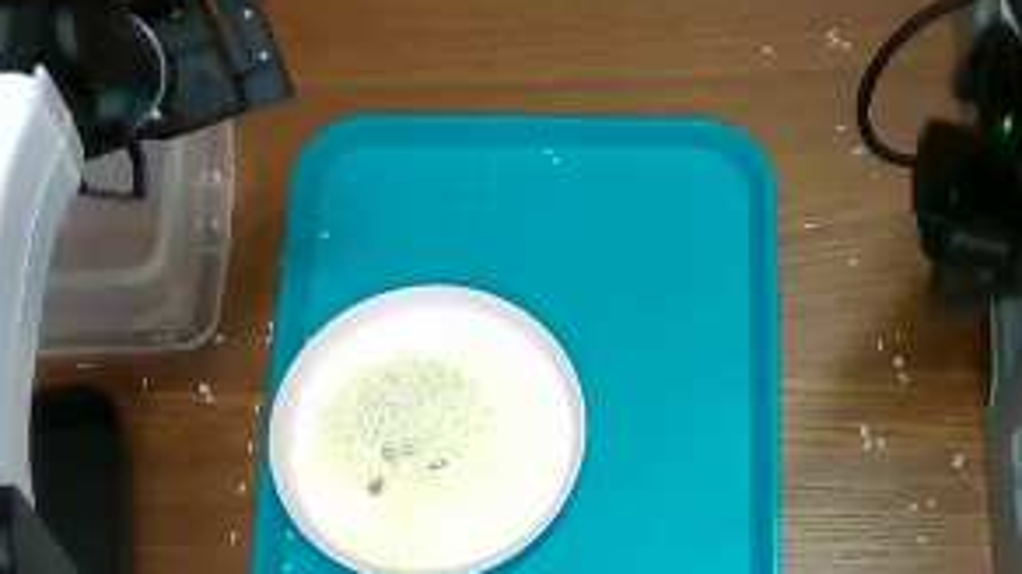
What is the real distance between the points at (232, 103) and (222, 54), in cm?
2.3
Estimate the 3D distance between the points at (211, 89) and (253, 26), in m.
0.040
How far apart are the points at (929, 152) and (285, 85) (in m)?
0.313
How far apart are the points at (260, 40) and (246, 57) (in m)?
0.011
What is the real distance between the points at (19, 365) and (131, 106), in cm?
21.5
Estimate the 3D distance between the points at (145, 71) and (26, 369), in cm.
22.0
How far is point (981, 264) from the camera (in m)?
0.773
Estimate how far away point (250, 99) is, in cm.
77.4
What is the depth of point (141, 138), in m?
0.757
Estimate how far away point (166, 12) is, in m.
0.749
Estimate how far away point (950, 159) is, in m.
0.775
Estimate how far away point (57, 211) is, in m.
0.573
